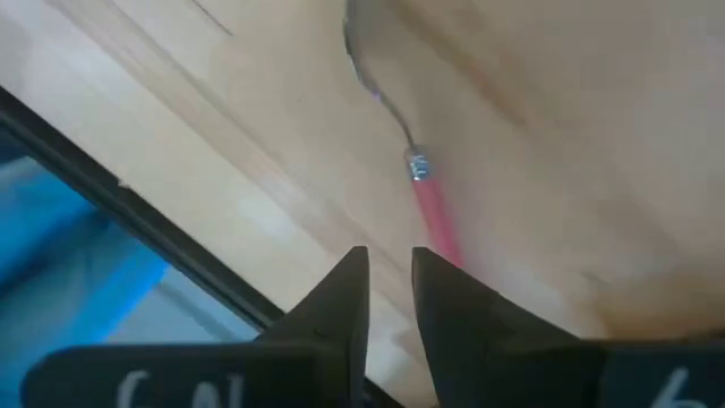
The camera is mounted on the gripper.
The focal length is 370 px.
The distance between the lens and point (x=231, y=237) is 197 millimeters.
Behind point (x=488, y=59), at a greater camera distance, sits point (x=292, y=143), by 37 millimeters.
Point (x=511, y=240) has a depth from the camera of 150 millimeters.
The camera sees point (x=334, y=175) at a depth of 157 millimeters.
